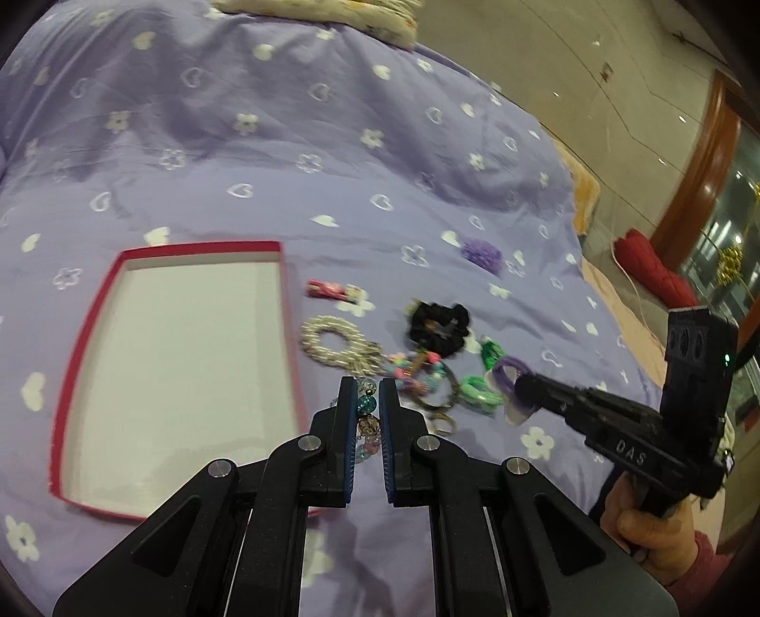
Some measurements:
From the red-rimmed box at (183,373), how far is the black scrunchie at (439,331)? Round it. 27 centimetres
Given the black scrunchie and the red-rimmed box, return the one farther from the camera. the black scrunchie
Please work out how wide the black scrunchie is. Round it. 5 centimetres
